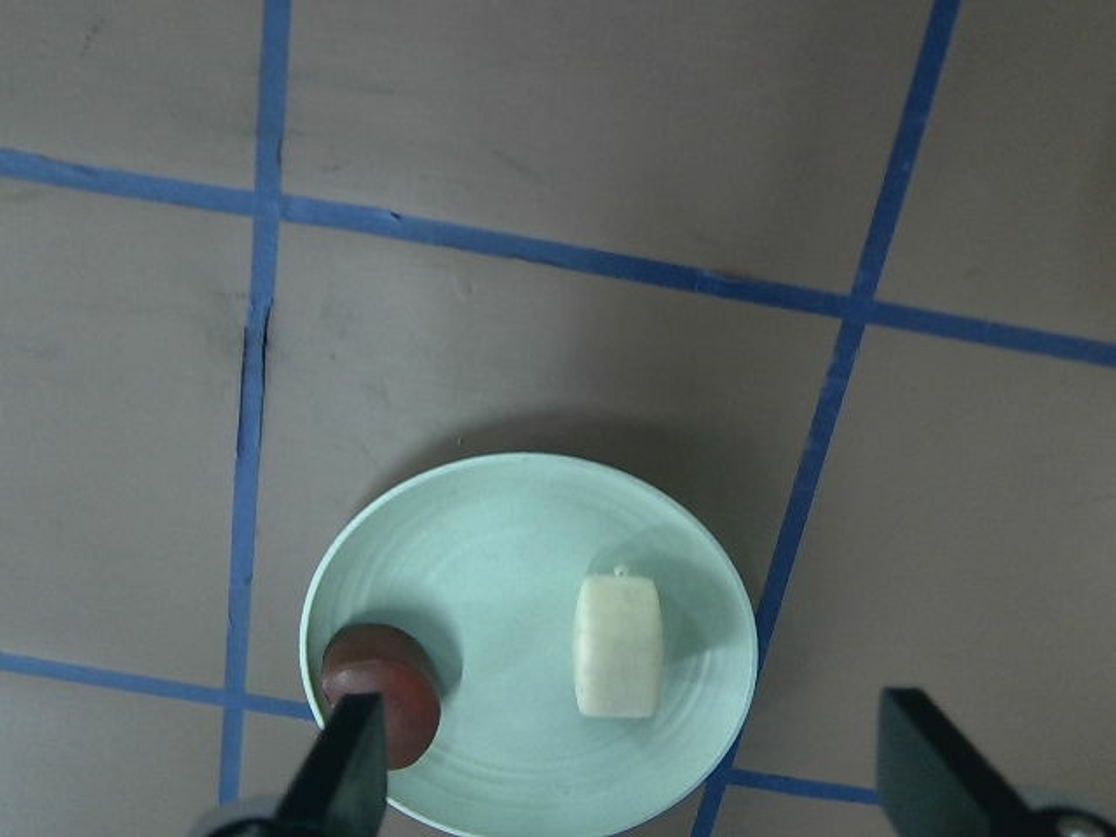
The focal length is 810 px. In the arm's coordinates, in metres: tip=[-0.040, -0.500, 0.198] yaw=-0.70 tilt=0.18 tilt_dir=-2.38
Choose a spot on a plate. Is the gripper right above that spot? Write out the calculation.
Plate: at (475, 553)
Going straight down, the gripper lands at: (600, 427)
Offset right in the picture ≈ -0.056 m
Offset up in the picture ≈ -0.058 m
Picture right, in the arm's axes = (cos(yaw), sin(yaw)) = (cos(-0.70), sin(-0.70)) = (0.765, -0.644)
Picture up, in the arm's axes = (-sin(yaw), cos(yaw)) = (0.644, 0.765)
Move = offset right · picture right + offset up · picture up = -0.056 · (0.765, -0.644) + (-0.058) · (0.644, 0.765) = (-0.080, -0.008) m
Target = tip + move = (-0.040, -0.500) + (-0.080, -0.008) = (-0.120, -0.508) m
Distance to move = √((-0.080)² + (-0.008)²) = 0.080 m
Lined up (within 0.02 m)? 0.080 ≥ 0.02, so no
